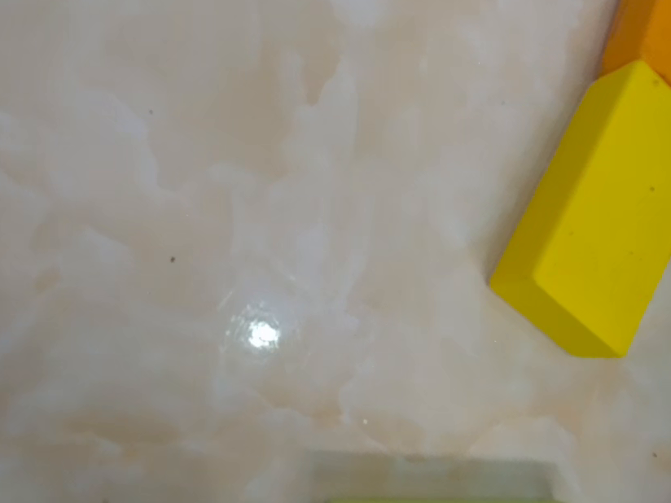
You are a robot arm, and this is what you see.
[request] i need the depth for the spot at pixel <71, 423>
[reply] 9.5 cm.
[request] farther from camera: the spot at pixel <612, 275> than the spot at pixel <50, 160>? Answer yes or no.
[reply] Yes.
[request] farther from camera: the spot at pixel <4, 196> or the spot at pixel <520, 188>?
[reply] The spot at pixel <520, 188>.
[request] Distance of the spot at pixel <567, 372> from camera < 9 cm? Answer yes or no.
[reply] No.
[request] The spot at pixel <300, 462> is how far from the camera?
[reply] 11.1 cm.
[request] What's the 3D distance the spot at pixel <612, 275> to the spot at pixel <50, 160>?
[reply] 12.1 cm.
